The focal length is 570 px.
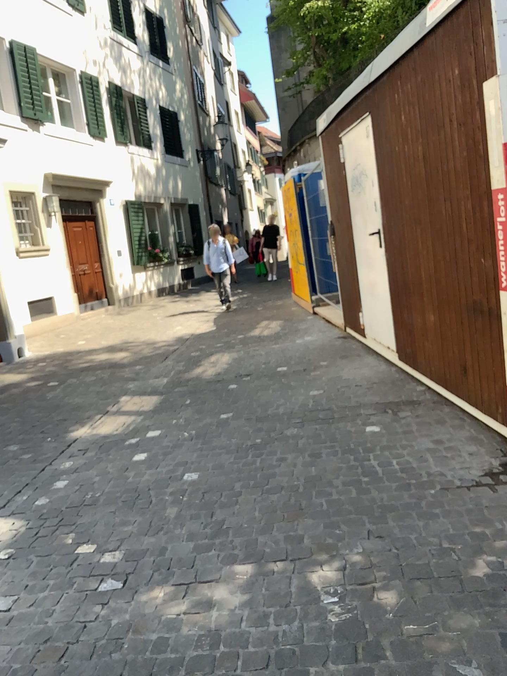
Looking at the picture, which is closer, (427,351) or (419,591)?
(419,591)

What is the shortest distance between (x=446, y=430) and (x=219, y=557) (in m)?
1.72

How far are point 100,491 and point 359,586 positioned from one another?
181 cm

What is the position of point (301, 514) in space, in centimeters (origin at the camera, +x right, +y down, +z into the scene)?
(23, 87, 277)

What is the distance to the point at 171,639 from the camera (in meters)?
2.04

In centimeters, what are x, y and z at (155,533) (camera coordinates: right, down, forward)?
(-48, 97, 280)

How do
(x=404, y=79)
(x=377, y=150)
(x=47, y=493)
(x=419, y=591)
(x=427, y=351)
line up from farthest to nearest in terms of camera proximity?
(x=377, y=150), (x=427, y=351), (x=404, y=79), (x=47, y=493), (x=419, y=591)

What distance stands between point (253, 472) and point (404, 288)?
192cm

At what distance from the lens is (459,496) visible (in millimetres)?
2701

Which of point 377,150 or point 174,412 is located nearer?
point 377,150

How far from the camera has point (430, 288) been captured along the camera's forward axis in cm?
382

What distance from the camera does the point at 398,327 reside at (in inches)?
185

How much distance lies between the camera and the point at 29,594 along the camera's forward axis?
247 cm

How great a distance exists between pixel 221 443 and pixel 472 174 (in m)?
2.28

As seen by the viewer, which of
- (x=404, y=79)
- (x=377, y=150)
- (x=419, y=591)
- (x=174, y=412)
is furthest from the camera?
(x=174, y=412)

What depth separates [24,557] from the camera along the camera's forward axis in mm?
2793

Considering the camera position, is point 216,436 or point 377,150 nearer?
point 216,436

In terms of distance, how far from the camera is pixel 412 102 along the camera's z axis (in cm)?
363

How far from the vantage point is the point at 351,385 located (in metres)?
4.75

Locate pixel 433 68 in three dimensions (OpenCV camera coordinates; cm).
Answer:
(102, -153, 326)

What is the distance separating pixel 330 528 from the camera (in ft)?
8.53

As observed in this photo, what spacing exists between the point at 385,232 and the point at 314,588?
3.06m

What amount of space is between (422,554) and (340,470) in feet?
3.04
